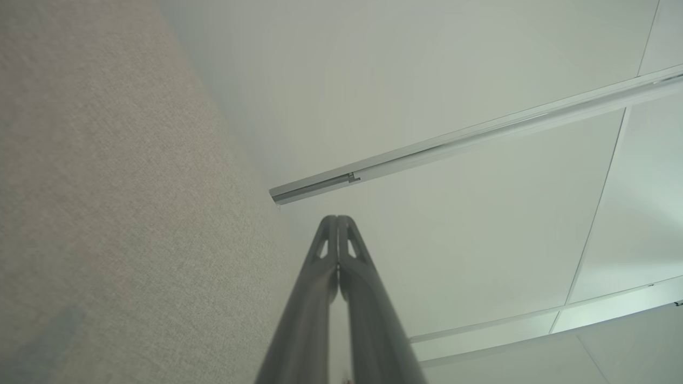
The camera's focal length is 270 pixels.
The extra depth of point (524,329) over point (96,261) is one hundred four centimetres.
Looking through the camera, point (600,236) is about eighty-six centimetres away.
Looking at point (128,76) and point (415,41), the one further back is point (415,41).
Point (49,359) is at a depth of eleven centimetres.
The distance between the camera and point (62,259) comes out to thirteen centimetres.
